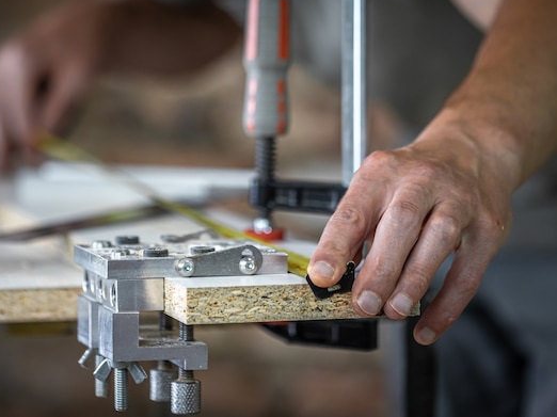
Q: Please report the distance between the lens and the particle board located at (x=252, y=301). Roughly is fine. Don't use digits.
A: Eighty-eight centimetres.
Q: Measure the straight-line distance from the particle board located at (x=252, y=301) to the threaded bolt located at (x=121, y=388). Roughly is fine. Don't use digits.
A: Nine centimetres.
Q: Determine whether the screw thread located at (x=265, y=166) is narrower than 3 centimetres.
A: Yes.
